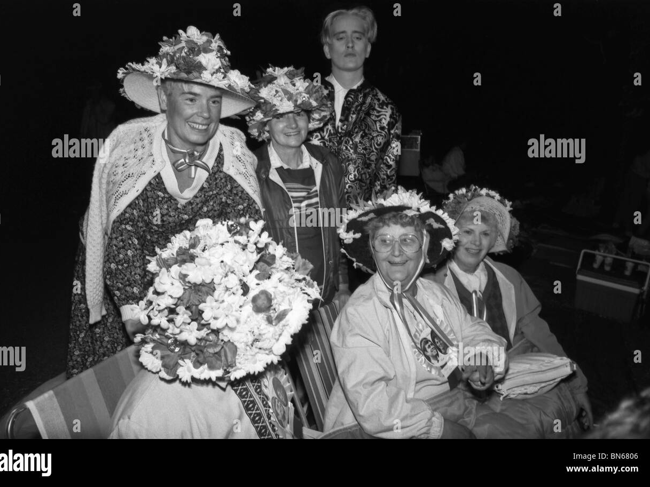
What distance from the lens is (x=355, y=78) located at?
4.03m

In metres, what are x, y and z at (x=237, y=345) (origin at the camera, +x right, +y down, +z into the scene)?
(-0.32, 0.38, 2.56)

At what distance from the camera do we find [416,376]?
301 cm

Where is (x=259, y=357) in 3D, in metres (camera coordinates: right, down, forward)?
(-0.24, 0.43, 2.61)

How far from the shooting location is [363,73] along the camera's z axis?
177 inches

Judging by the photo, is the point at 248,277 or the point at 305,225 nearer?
the point at 248,277

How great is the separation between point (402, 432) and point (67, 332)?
9.56 feet

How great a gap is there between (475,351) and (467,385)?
0.25m

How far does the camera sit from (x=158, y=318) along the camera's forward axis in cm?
249

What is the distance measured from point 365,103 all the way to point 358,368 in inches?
69.4

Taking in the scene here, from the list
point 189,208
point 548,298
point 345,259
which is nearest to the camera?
point 189,208

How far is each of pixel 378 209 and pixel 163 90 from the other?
1.14 meters

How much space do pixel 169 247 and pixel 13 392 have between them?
2.09m

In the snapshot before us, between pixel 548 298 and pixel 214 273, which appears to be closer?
pixel 214 273

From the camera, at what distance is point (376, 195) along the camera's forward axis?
3970 mm

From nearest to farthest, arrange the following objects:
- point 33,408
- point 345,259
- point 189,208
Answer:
1. point 33,408
2. point 189,208
3. point 345,259

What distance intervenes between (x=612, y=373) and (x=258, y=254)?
2769mm

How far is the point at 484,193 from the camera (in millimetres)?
3745

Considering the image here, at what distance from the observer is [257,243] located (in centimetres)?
270

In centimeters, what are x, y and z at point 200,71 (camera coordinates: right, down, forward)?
(-55, -77, 309)

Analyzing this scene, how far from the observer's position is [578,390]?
341 centimetres

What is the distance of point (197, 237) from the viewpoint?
259 centimetres
